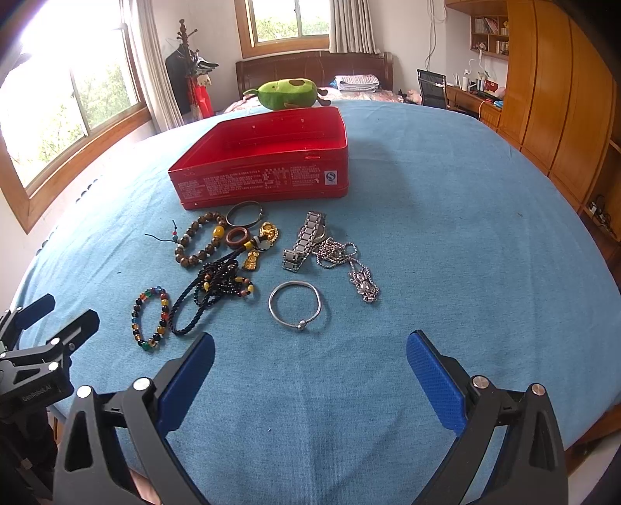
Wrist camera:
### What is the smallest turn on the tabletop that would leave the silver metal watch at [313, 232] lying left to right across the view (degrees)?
62

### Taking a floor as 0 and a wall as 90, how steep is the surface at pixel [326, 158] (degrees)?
88

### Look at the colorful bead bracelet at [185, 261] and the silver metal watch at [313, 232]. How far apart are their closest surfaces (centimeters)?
8.5

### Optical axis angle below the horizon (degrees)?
48

